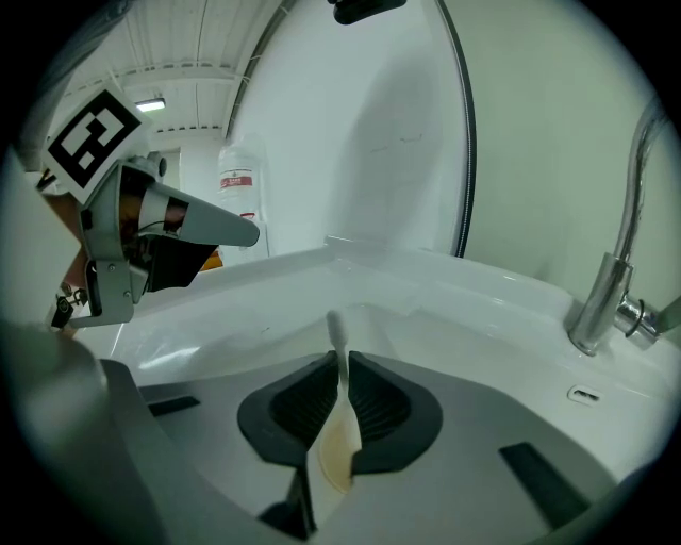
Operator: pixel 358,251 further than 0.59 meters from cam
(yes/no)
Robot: No
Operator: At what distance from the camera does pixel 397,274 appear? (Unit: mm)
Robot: 281
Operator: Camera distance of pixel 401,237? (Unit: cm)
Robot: 29.1
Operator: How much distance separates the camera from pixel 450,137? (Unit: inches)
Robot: 7.6
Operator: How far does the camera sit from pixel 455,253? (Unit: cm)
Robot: 34.2
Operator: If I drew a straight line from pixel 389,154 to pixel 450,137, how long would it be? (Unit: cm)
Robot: 11.5
